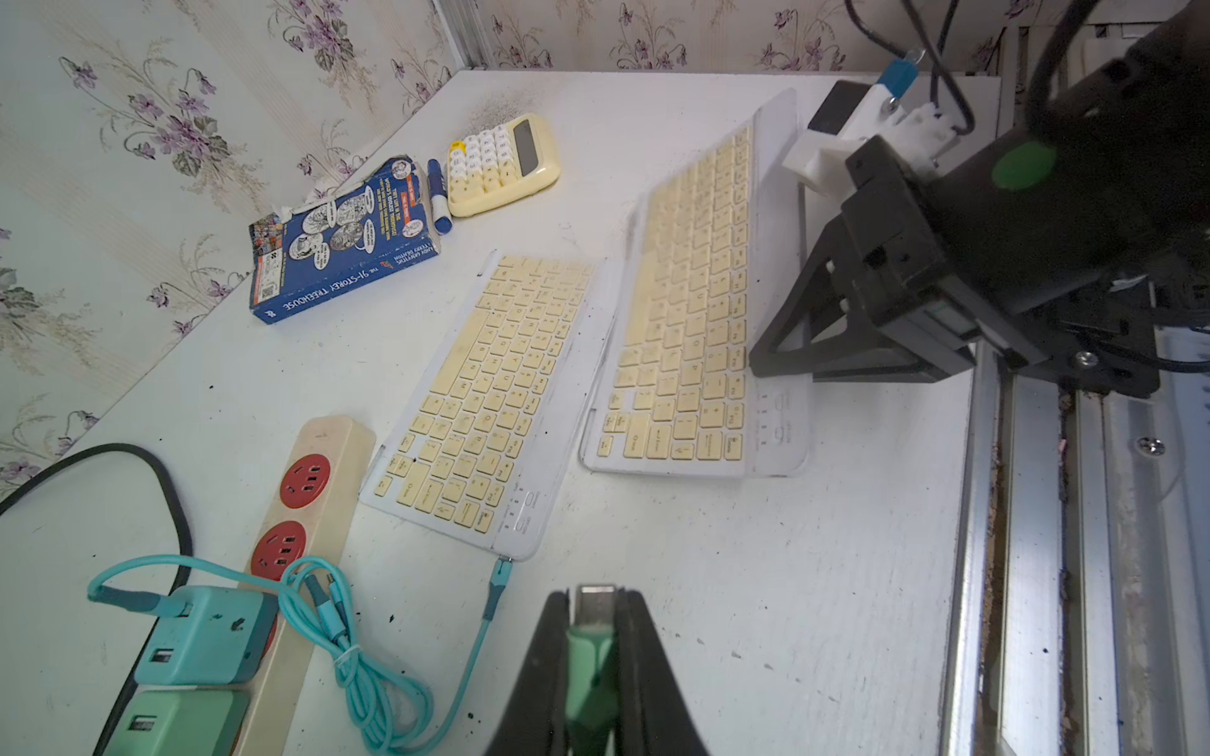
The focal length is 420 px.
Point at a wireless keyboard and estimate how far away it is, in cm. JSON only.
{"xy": [468, 468], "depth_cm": 30.9}
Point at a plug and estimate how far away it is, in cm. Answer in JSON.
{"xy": [208, 644], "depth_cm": 21.3}
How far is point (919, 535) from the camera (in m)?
0.233
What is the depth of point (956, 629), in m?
0.210
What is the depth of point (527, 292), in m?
0.387
